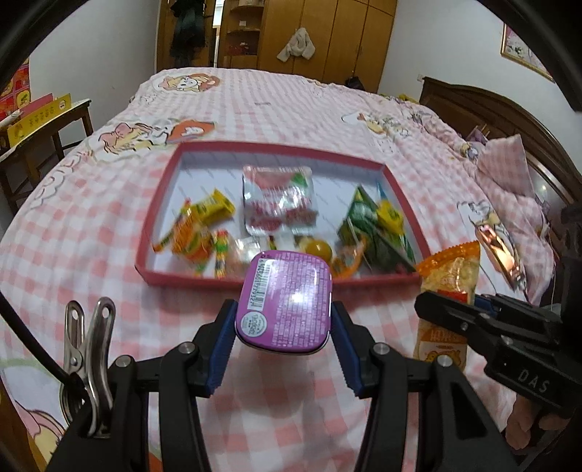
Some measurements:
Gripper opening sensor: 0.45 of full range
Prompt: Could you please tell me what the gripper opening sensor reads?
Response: 0.45 of full range

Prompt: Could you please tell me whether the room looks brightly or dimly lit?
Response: Brightly lit

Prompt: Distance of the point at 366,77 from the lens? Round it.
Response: About 211 centimeters.

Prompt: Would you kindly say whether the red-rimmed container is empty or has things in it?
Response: It has things in it

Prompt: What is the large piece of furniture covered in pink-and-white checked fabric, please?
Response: A bed

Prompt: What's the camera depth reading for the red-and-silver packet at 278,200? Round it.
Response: About 20 centimeters.

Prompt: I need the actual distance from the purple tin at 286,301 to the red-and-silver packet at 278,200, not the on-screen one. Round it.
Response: About 12 centimeters.

